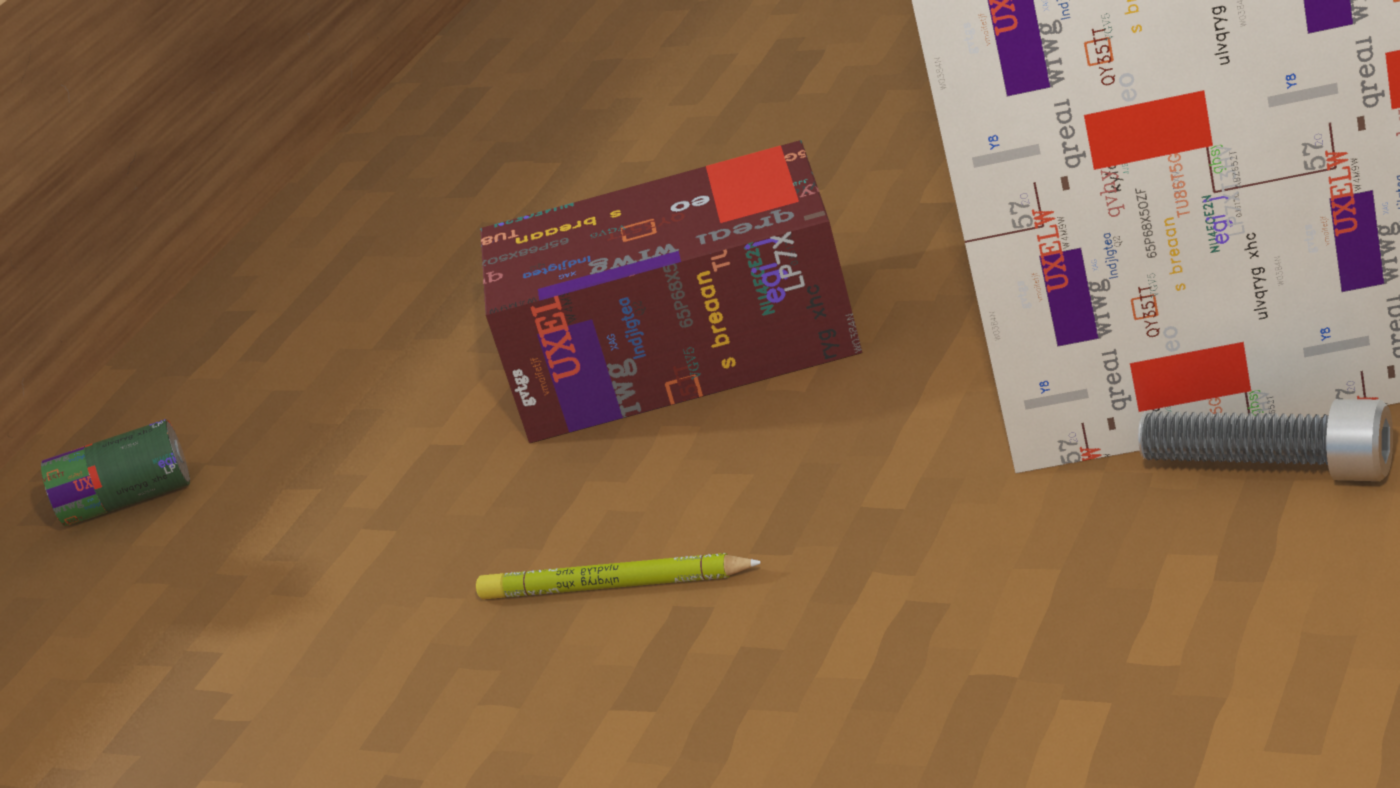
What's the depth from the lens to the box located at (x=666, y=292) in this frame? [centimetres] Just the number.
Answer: 107.8
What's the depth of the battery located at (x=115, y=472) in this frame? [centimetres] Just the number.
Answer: 113.3
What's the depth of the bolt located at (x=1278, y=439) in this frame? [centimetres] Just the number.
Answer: 93.6
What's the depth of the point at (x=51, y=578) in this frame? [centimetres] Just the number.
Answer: 111.4
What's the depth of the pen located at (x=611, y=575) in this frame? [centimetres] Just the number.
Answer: 99.0
